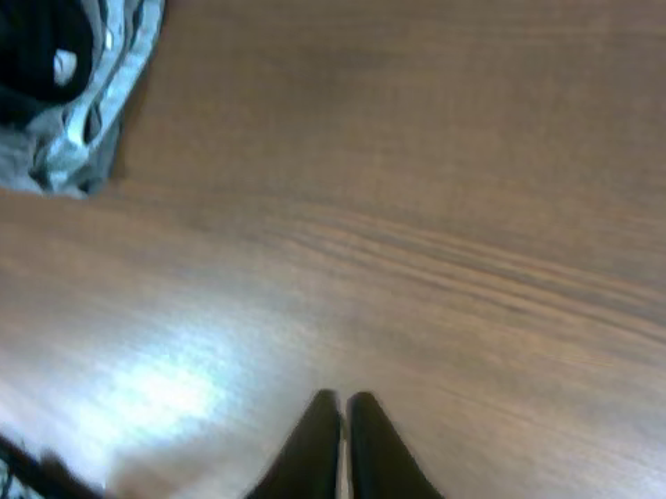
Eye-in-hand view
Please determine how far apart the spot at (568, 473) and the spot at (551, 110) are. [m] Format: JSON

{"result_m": 0.231}

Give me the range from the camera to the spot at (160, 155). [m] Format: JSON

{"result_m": 0.445}

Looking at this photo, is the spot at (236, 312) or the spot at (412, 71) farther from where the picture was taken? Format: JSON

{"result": "spot at (236, 312)"}

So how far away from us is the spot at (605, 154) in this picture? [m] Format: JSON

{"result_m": 0.271}

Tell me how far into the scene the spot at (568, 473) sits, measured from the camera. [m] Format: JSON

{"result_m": 0.278}

